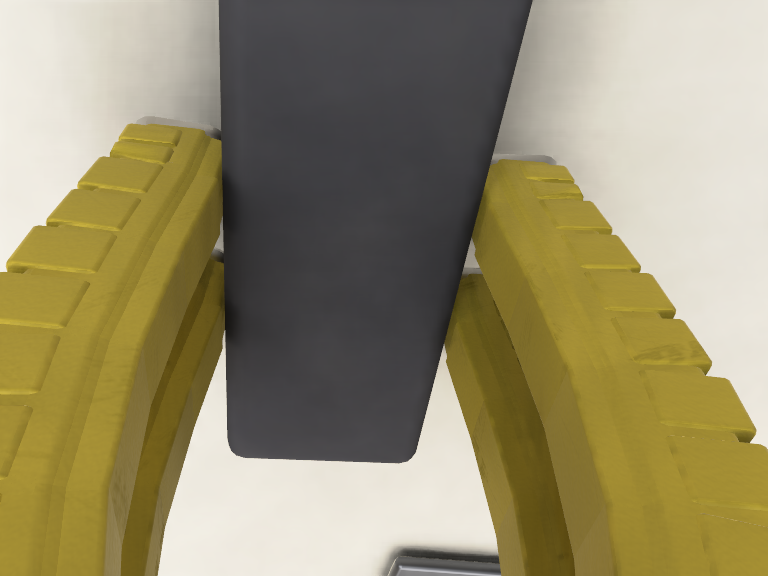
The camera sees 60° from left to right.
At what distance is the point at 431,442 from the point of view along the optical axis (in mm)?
243

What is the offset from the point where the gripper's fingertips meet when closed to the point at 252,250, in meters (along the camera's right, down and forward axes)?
(-0.017, 0.003, -0.017)

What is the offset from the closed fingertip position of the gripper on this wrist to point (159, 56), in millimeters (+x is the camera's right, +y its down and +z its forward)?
(-42, -42, 4)

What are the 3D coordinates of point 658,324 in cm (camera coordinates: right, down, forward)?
(4.1, 0.5, 9.9)

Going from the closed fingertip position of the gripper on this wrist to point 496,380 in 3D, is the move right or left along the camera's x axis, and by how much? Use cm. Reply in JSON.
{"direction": "right", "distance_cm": 3.1}

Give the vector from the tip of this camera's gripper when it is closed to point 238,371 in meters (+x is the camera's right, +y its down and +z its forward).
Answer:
(-0.024, 0.030, 0.004)

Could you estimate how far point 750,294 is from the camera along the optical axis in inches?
8.12

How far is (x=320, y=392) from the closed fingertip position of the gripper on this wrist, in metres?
0.04

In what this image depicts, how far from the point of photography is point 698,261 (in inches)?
7.75

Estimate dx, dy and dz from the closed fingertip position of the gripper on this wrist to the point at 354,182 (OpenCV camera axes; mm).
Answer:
(3, -9, -25)

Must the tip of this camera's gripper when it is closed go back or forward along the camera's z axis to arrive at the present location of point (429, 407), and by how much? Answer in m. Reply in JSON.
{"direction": "forward", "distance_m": 0.085}

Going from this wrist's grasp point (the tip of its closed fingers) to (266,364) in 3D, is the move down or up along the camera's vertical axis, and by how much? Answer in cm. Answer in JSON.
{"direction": "down", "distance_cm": 2.8}

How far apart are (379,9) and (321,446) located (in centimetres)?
10.7

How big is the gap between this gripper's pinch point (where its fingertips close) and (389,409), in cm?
4.4

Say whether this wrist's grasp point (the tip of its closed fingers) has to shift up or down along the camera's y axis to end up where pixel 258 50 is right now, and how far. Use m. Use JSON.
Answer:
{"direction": "up", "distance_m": 0.027}

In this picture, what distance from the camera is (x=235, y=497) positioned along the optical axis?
258 mm

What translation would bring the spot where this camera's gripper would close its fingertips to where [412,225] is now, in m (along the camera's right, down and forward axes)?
(0.014, -0.001, -0.019)

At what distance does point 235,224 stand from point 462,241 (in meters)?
0.04

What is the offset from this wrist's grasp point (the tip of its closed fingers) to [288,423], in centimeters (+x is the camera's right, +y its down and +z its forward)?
(-1.5, 4.4, 1.5)

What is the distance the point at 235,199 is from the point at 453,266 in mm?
45
